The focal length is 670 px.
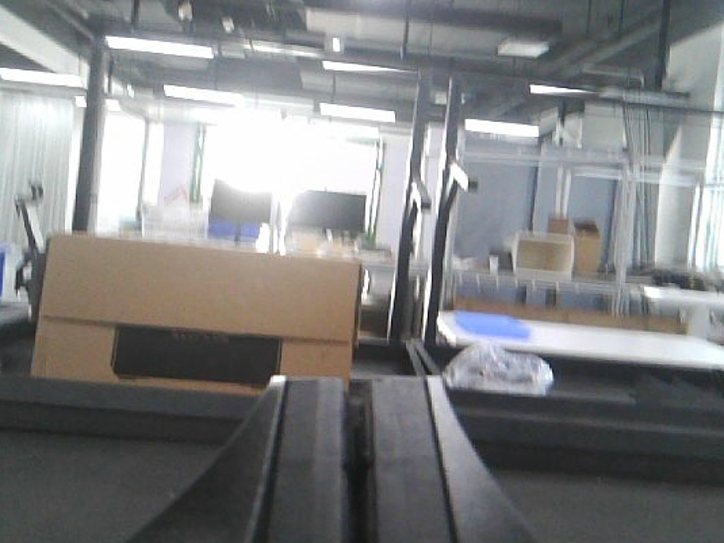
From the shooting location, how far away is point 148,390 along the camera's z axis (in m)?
0.989

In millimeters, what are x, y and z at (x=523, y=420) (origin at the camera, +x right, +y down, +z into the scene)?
(241, 222, 1033)

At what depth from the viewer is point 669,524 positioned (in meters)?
0.909

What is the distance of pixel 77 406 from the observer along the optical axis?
0.986 meters

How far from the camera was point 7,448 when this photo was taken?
0.928m

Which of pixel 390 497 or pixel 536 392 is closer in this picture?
pixel 390 497

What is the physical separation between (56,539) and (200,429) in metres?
0.297

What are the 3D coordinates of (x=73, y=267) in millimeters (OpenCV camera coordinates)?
(-427, -6, 992)

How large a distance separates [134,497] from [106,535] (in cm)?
8.9

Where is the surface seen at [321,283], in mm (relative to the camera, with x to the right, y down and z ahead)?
(-62, 19, 1026)

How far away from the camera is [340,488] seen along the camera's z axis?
0.084 meters

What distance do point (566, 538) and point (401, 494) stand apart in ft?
2.776

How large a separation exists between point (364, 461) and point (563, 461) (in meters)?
1.037

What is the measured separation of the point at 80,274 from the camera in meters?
0.993

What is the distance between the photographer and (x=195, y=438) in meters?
0.999

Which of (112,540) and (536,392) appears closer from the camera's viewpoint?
(112,540)

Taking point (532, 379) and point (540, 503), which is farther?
point (532, 379)

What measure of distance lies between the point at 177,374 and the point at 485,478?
3.224 feet

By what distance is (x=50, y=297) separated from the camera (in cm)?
99.7

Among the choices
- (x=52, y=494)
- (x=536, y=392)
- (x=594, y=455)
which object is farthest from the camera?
(x=536, y=392)

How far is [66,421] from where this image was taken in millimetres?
990

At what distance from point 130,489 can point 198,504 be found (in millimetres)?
840

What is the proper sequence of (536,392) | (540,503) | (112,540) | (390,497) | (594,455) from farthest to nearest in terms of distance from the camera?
(536,392) → (594,455) → (540,503) → (112,540) → (390,497)
